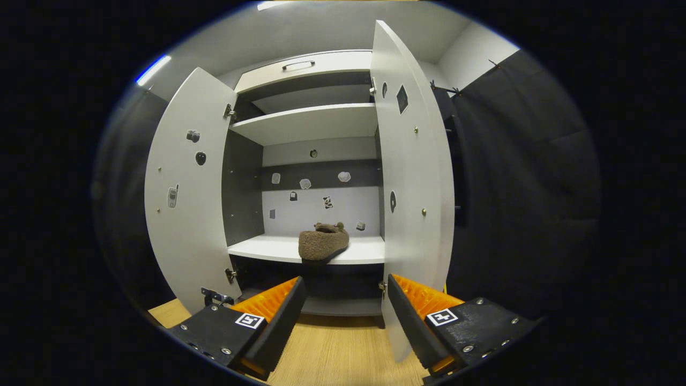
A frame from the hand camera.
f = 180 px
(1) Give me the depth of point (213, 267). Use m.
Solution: 0.325
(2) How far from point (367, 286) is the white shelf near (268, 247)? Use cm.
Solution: 36.3
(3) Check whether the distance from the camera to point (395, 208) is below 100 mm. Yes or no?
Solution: No
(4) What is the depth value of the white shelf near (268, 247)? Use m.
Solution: 0.471
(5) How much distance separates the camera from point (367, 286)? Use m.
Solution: 0.514
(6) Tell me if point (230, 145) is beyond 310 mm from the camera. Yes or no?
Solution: Yes
